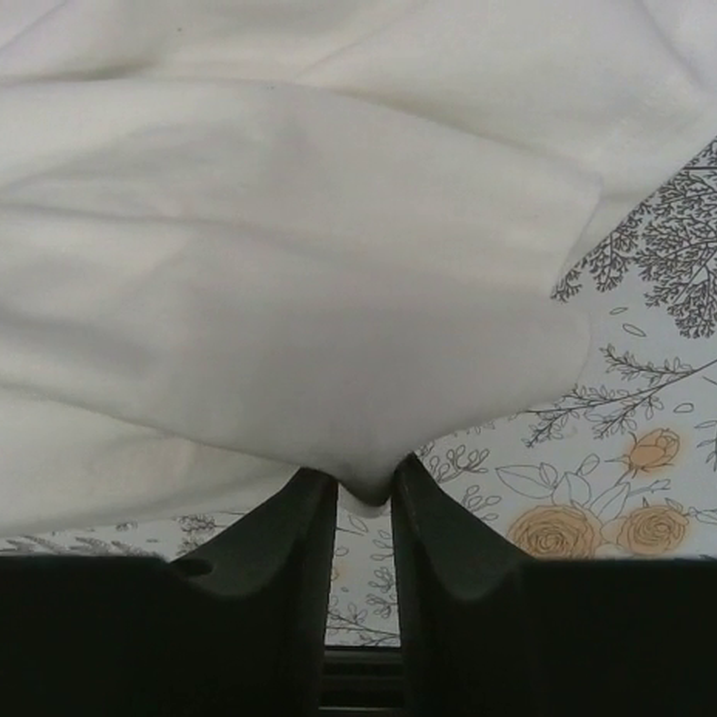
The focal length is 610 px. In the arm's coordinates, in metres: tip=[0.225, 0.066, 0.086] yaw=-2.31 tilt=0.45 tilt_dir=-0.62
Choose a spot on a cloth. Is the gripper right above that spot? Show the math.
Cloth: at (207, 248)
Spot straight below the gripper: (377, 347)
Offset right in the image ~ -0.047 m
Offset up in the image ~ 0.043 m
Image right, in the arm's axes = (cos(yaw), sin(yaw)) = (cos(-2.31), sin(-2.31)) = (-0.674, -0.739)
Image up, in the arm's axes = (-sin(yaw), cos(yaw)) = (0.739, -0.674)
Move = offset right * image right + offset up * image up = -0.047 * (-0.674, -0.739) + 0.043 * (0.739, -0.674) = (0.063, 0.006) m
Goal = tip + move = (0.225, 0.066) + (0.063, 0.006) = (0.288, 0.072) m
Length of the move = sqrt(0.063**2 + 0.006**2) = 0.063 m
Lined up (within 0.02 m)? 0.063 >= 0.02, so no
